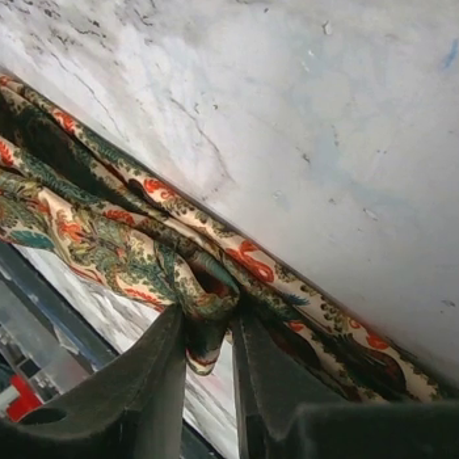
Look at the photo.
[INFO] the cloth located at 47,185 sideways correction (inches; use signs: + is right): -1.8
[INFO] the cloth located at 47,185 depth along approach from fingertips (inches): 1.1
